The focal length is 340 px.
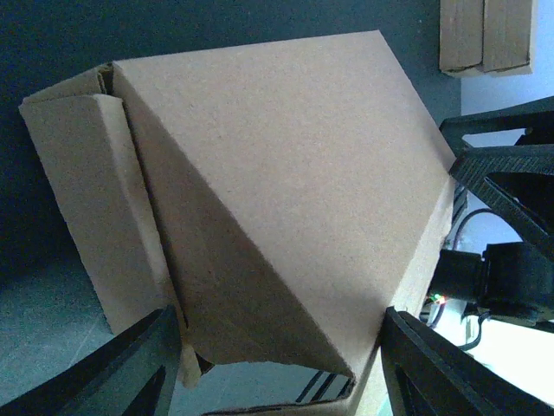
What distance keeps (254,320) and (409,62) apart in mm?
380

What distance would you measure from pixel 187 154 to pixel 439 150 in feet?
0.488

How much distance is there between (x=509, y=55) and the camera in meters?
0.429

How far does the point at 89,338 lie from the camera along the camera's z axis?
0.423 ft

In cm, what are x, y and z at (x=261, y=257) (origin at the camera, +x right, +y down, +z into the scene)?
(-0.4, 1.0, 7.6)

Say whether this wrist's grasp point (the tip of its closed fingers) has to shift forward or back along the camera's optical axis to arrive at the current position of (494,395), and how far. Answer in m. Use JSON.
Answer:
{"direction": "back", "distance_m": 0.043}

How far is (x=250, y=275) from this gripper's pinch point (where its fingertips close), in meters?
0.025

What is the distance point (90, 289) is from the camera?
12.8 cm

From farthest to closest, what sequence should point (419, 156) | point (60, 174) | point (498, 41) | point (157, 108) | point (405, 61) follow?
point (498, 41), point (405, 61), point (419, 156), point (60, 174), point (157, 108)

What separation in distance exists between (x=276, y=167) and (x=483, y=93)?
0.658 m

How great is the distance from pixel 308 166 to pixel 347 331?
4.6cm

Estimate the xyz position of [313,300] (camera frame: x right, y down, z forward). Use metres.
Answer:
(0.008, 0.021, 0.079)

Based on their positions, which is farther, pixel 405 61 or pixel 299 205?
pixel 405 61

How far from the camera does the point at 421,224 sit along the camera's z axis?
0.429 feet

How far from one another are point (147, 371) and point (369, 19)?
31.6cm

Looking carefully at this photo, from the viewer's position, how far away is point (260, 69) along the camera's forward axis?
106mm

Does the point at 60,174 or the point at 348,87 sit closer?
the point at 60,174

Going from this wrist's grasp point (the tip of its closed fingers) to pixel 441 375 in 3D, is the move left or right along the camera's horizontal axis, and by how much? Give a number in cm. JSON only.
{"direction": "right", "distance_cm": 2.9}

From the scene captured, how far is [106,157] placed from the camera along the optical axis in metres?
0.082

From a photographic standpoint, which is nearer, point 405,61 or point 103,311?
point 103,311

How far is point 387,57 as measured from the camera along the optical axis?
18.6 cm

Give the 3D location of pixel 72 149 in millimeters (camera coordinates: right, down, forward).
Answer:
(-56, -17, 92)

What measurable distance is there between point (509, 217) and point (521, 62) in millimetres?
363

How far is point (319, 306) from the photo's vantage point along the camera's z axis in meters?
0.080

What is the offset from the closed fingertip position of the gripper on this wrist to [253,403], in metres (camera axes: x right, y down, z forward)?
(-0.016, 0.085, 0.112)

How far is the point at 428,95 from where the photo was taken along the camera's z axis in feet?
1.441

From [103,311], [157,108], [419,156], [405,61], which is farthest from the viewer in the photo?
[405,61]
